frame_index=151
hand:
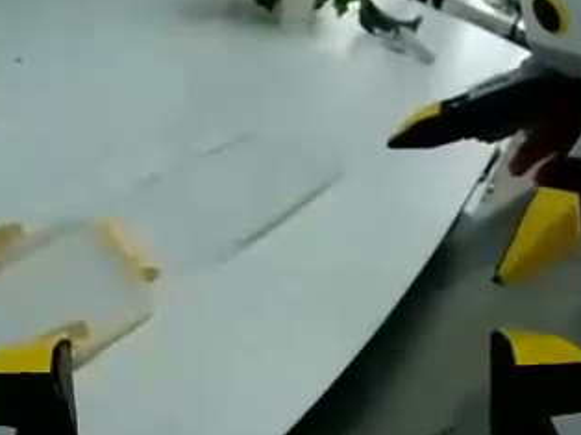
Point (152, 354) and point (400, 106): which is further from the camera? point (400, 106)
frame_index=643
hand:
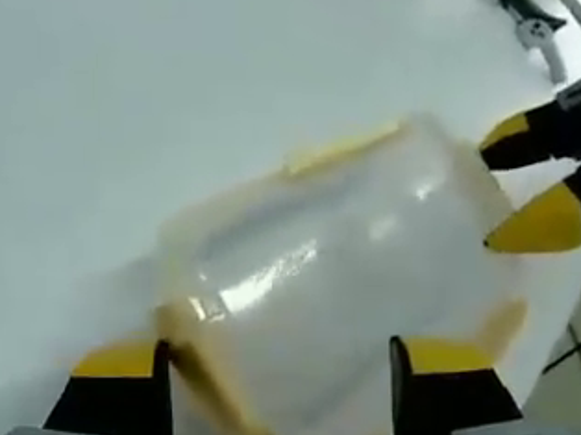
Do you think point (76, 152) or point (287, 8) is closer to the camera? point (76, 152)
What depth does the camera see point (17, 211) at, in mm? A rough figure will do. 156 mm
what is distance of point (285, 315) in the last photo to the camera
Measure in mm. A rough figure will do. 192 mm
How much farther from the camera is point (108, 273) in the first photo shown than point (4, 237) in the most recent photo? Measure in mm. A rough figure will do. 112 mm
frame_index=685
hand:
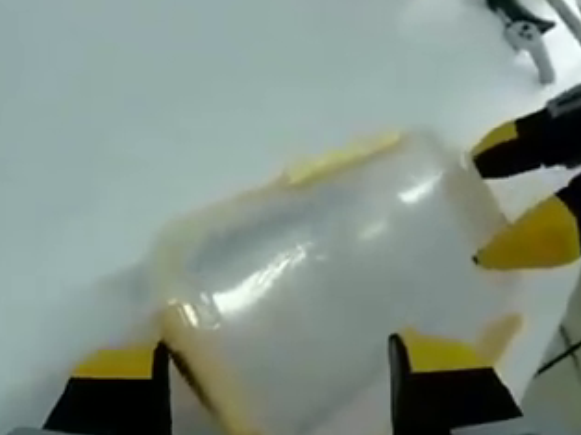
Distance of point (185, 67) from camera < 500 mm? yes
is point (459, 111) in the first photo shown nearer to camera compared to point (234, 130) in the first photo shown yes
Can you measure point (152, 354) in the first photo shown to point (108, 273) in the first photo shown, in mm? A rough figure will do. 72 mm
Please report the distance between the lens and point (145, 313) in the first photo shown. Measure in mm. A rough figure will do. 247 mm
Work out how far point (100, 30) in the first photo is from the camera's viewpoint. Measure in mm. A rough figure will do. 590 mm
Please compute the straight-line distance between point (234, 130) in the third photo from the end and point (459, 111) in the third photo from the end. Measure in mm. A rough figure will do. 268 mm
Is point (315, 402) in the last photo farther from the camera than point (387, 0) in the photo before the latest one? no
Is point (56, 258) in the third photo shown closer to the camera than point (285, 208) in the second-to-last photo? yes
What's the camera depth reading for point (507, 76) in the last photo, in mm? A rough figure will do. 496 mm
